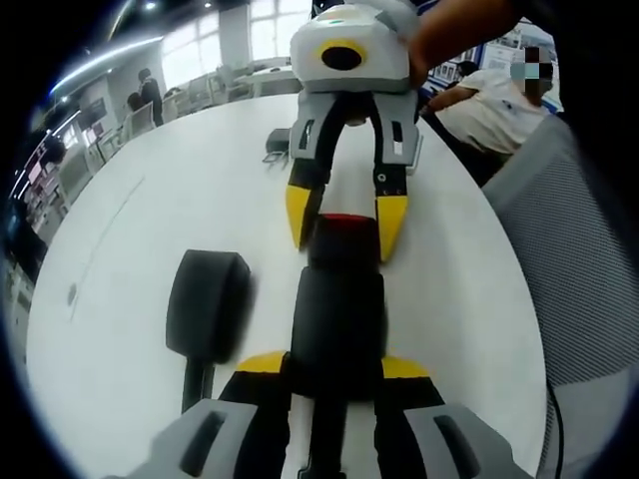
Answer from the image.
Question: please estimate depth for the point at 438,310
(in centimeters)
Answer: 14 cm

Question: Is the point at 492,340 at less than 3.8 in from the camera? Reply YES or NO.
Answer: NO

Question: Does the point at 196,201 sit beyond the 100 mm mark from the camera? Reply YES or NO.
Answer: YES

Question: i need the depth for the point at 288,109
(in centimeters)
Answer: 38 cm

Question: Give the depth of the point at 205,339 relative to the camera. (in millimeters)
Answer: 105 mm

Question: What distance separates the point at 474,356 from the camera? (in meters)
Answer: 0.12 m

